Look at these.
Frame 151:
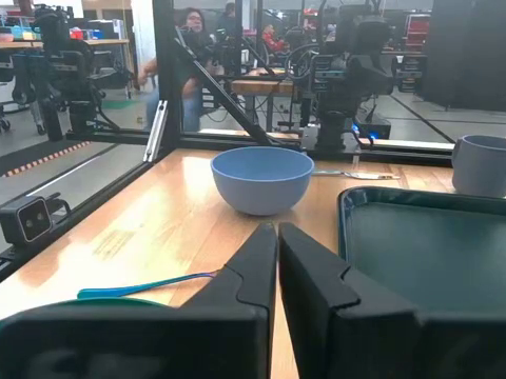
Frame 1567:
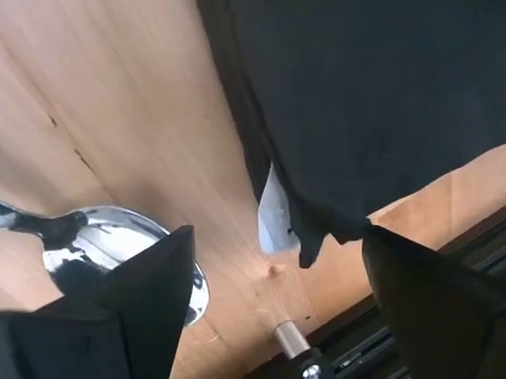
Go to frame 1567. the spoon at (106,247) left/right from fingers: left 52 mm
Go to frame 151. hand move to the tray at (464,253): right 254 mm, down 158 mm, forward 254 mm
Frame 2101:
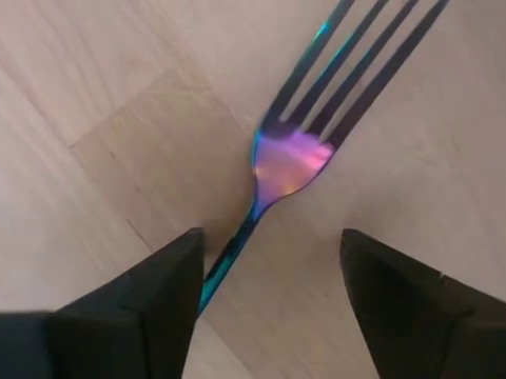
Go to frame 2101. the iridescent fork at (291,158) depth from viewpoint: 99 mm
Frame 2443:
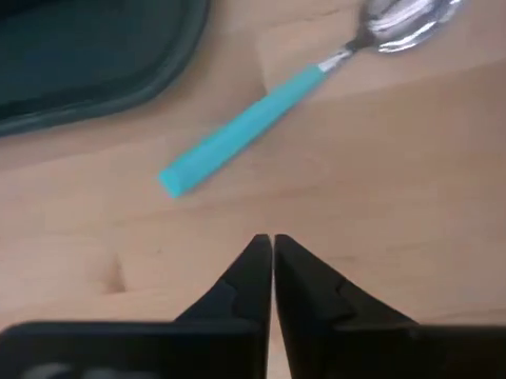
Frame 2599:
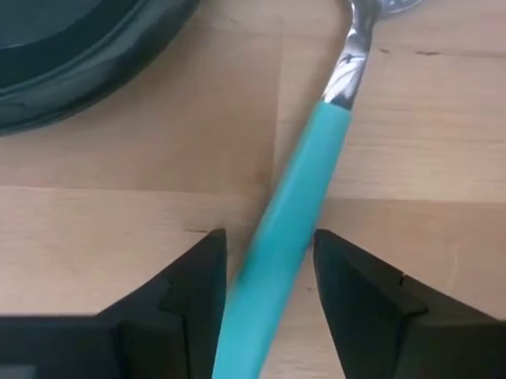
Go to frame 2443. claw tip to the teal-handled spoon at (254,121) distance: 103 mm
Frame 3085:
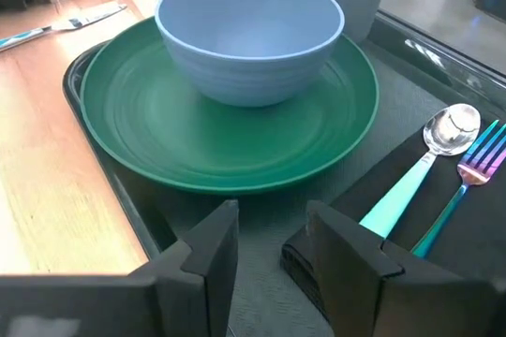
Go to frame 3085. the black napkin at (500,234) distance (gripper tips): 201 mm
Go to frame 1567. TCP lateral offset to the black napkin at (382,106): right 41 mm
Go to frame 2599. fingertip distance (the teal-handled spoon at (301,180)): 25 mm
